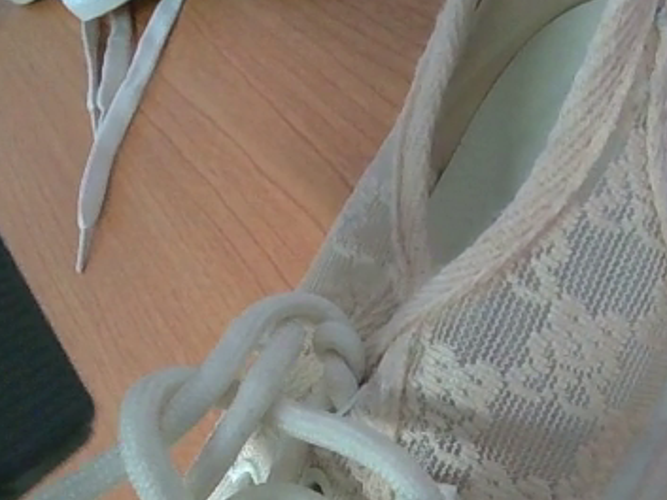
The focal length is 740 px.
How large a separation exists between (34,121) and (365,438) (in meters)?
0.371

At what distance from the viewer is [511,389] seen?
0.326ft

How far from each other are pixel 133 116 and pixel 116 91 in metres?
0.021

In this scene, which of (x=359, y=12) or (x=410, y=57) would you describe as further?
(x=359, y=12)

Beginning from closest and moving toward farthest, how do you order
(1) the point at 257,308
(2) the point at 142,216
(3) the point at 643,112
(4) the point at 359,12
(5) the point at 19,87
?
(3) the point at 643,112, (1) the point at 257,308, (4) the point at 359,12, (2) the point at 142,216, (5) the point at 19,87

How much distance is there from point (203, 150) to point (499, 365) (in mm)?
221

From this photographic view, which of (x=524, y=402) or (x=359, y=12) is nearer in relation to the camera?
(x=524, y=402)

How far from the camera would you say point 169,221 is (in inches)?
11.64

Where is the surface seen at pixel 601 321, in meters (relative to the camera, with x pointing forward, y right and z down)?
(0.098, 0.037, 0.010)

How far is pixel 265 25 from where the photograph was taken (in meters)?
0.307

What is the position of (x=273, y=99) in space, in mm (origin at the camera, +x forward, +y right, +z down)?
(283, -22, -56)

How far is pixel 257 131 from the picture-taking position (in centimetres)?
28.1

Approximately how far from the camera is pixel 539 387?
9.9 cm

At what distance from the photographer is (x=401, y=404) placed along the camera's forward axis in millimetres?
106

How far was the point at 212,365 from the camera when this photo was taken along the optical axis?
114 mm

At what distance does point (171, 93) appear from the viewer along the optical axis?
33.5 centimetres

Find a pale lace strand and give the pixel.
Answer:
(316, 436)

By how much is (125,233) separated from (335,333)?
21.3 cm
